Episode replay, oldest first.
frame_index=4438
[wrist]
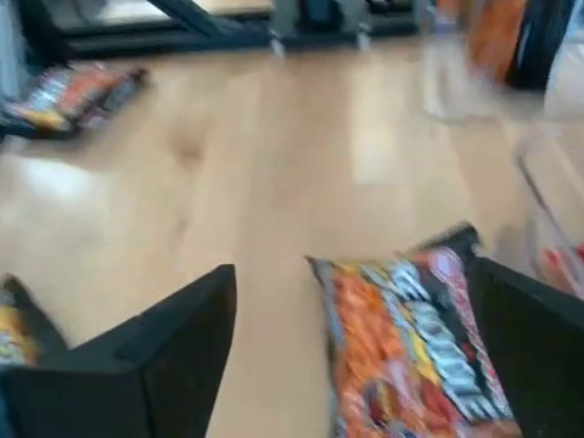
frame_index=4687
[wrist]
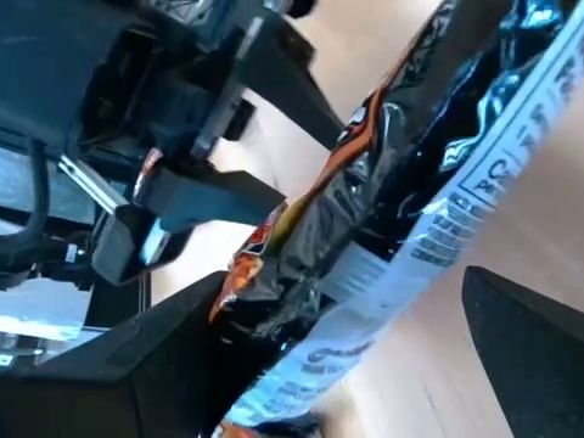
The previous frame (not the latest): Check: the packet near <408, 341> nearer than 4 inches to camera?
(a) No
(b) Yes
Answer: a
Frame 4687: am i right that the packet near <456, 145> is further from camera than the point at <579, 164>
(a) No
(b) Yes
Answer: a
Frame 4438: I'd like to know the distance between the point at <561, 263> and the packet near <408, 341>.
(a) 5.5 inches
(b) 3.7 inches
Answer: a
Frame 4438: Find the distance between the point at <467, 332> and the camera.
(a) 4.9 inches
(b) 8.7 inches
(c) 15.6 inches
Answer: b
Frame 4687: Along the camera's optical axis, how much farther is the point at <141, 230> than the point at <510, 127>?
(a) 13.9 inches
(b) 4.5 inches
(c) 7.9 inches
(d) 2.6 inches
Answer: b
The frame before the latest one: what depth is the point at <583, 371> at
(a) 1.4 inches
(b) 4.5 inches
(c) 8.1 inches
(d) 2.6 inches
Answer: d
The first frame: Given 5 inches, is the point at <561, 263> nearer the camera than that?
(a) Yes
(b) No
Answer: b
